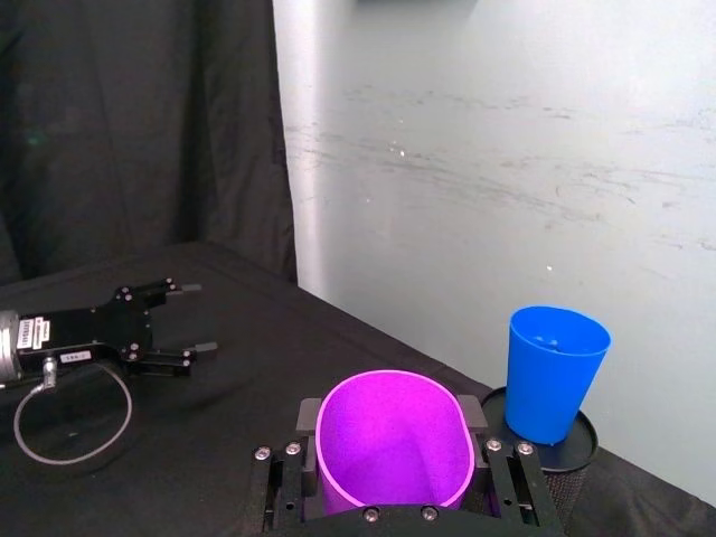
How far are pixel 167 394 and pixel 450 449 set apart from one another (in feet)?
1.34

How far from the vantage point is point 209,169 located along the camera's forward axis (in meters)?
0.91

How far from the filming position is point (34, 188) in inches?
28.19

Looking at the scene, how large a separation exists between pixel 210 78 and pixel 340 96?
25.9 cm

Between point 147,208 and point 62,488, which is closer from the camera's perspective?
point 62,488

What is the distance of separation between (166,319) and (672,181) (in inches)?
27.87

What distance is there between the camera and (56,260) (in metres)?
0.77

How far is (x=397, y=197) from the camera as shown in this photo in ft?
2.94

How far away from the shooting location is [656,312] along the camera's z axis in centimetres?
62.7

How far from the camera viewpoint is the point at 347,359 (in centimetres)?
54.8

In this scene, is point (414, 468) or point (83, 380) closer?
point (414, 468)

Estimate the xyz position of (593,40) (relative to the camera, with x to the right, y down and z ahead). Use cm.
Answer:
(31.7, -30.7, 58.5)

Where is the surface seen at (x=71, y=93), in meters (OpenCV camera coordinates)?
(-0.458, -0.282, 0.699)

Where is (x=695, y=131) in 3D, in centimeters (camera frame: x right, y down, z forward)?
(41.8, -17.0, 53.9)

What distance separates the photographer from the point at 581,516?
1.181ft

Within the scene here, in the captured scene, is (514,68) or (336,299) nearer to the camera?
(514,68)

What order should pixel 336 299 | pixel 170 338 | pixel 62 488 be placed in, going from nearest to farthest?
1. pixel 62 488
2. pixel 170 338
3. pixel 336 299

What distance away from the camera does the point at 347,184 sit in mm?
985

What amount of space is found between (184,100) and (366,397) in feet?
2.60

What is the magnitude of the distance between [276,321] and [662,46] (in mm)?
607

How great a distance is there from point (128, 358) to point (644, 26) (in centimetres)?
68.9

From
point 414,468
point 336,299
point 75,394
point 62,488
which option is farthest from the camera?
point 336,299

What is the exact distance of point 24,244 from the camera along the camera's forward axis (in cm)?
73.4
